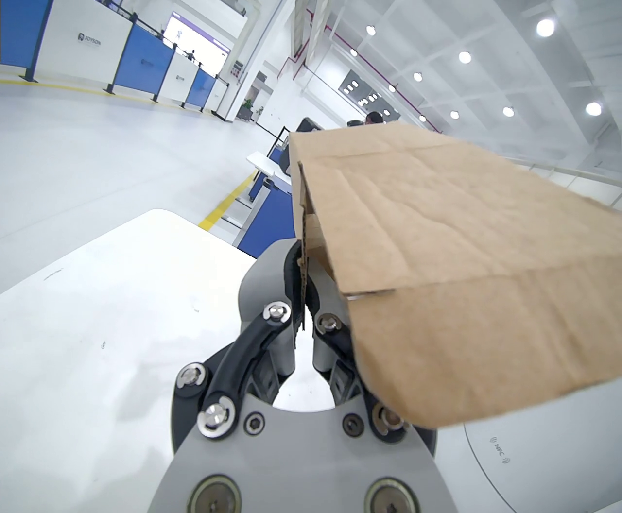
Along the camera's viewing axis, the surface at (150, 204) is 75.1 inches out.
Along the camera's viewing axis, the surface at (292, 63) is 241.7 inches out.
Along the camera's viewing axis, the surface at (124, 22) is 112.9 inches out.
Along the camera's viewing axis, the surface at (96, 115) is 101.1 inches out.
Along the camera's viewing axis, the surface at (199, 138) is 168.4 inches out.
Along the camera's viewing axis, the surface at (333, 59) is 241.1 inches out.
